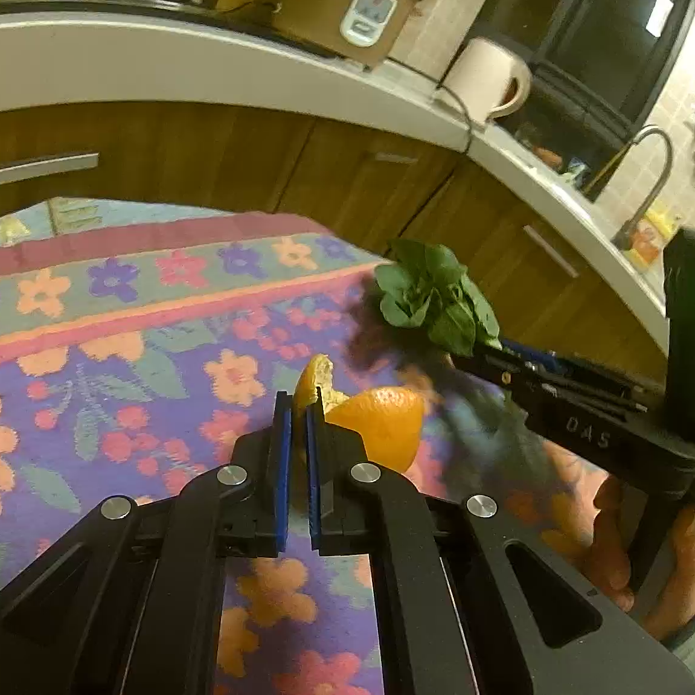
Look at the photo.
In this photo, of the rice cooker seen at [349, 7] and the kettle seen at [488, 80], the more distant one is the kettle.
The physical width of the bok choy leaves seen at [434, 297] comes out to 0.043 m.
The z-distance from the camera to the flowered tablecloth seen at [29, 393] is 0.115 m.
